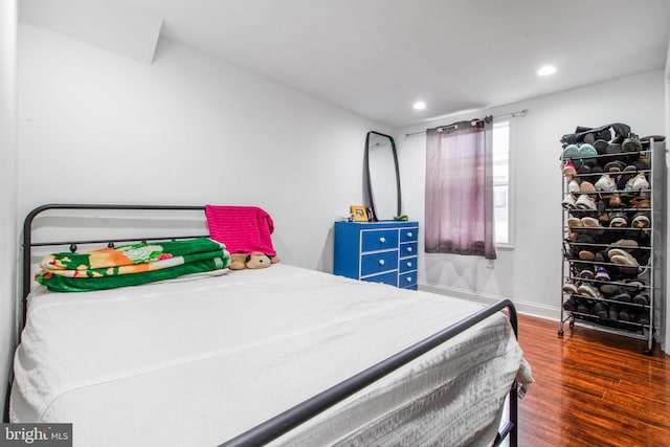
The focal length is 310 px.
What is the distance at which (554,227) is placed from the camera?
317 cm

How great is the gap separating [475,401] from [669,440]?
4.11ft

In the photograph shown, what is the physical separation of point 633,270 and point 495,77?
194 cm

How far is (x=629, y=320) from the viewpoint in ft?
8.18

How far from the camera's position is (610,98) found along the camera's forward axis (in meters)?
2.86

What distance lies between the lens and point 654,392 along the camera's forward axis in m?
1.86

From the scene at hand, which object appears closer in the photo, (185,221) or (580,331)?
(185,221)

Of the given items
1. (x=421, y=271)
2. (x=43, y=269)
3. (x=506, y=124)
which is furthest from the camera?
(x=421, y=271)

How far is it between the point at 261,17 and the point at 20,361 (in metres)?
2.10

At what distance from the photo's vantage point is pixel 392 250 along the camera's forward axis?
3.63 m

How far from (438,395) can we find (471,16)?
7.03 ft

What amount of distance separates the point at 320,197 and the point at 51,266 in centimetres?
232

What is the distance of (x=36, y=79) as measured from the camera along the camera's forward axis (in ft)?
5.89

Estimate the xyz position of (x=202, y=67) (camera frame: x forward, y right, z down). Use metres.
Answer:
(2.48, -1.05, -1.24)

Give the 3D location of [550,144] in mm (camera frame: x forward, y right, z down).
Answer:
(3197, 2200, -803)

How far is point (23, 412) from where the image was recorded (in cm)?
76

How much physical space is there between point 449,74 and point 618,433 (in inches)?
105

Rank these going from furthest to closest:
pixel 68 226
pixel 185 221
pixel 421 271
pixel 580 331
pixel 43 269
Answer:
pixel 421 271
pixel 580 331
pixel 185 221
pixel 68 226
pixel 43 269

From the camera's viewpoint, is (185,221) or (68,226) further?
(185,221)

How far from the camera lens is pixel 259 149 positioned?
287 cm

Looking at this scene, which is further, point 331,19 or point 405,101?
point 405,101

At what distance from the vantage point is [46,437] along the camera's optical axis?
58 centimetres

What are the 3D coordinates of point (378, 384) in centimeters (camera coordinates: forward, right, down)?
(75, 10, 39)
